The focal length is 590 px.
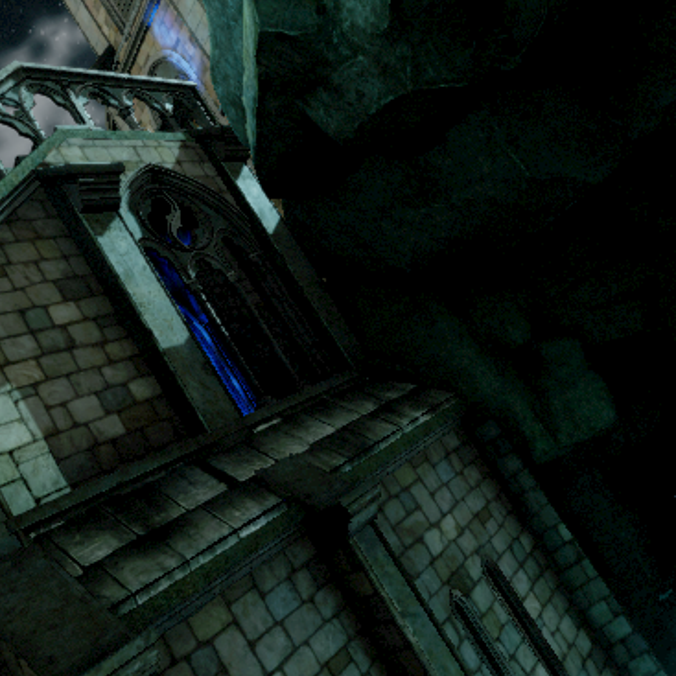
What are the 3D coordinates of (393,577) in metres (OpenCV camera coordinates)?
(0.63, 2.75, 6.51)

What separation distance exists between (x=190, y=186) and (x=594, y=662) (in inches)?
395

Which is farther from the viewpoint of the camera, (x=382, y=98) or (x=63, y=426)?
(x=63, y=426)

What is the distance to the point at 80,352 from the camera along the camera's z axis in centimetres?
746

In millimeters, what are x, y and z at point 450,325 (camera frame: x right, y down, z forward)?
(1814, -159, 9716)

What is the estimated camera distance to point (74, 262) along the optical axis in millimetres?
8160

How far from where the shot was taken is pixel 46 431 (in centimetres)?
662

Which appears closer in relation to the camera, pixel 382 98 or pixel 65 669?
pixel 65 669

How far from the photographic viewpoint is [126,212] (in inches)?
365

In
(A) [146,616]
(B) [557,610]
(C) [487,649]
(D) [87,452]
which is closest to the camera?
(A) [146,616]

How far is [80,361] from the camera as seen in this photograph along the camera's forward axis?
7.39 metres

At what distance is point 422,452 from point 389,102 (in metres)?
4.94

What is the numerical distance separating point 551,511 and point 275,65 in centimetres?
762

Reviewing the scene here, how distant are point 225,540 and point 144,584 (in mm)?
961

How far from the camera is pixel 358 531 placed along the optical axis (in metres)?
6.47

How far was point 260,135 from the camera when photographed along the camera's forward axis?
7.90 meters

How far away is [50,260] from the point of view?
7.94m

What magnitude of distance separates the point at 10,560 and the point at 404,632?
13.4ft

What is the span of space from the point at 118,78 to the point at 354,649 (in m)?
9.92

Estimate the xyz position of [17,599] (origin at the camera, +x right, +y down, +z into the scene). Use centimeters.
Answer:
(-278, 228, 482)

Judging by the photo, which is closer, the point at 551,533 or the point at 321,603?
the point at 321,603

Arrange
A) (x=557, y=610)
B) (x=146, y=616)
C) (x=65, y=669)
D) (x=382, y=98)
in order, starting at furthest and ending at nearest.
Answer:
(x=557, y=610) > (x=382, y=98) > (x=146, y=616) > (x=65, y=669)

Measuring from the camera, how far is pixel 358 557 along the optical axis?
6362 millimetres
